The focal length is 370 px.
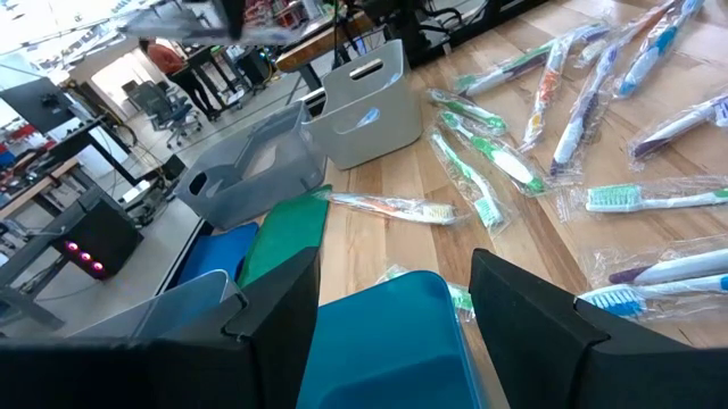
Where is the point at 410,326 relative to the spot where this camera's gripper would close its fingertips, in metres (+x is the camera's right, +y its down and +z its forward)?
(0.015, 0.050, 0.104)

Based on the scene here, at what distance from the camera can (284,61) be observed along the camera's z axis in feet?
5.903

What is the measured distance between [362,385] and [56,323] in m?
3.751

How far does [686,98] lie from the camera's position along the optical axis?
0.301 m

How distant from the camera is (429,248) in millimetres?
310

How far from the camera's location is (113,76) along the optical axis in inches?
166.86

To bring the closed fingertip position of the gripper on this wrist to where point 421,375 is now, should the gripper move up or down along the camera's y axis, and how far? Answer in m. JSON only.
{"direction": "down", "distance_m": 0.085}

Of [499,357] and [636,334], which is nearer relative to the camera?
[636,334]

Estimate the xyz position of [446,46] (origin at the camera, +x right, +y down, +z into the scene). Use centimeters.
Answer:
(14.4, -29.4, 66.6)

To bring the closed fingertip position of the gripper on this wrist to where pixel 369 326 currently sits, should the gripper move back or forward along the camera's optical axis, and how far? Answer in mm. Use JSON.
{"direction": "forward", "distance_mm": 104}

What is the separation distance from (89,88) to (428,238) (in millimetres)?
5147

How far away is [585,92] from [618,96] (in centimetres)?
3.3

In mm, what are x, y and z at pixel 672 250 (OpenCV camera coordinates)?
(180, 25, 214)

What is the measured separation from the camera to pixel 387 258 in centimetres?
32.5

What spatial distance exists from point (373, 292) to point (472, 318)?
0.085 metres

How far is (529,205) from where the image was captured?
0.965 ft

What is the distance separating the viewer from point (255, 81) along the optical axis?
554.5 cm

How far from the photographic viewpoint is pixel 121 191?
402.4 cm

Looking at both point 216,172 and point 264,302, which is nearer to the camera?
point 264,302

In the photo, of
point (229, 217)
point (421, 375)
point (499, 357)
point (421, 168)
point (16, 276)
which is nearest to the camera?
point (499, 357)

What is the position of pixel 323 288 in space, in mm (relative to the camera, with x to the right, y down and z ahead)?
(-39, 73, 336)

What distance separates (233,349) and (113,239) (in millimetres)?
3855

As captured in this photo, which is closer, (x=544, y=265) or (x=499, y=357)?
(x=499, y=357)

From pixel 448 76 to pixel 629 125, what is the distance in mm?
313

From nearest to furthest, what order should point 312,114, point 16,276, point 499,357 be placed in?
point 499,357 < point 312,114 < point 16,276

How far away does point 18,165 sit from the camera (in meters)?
3.214

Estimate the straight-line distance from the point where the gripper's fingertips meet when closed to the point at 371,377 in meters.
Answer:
0.161
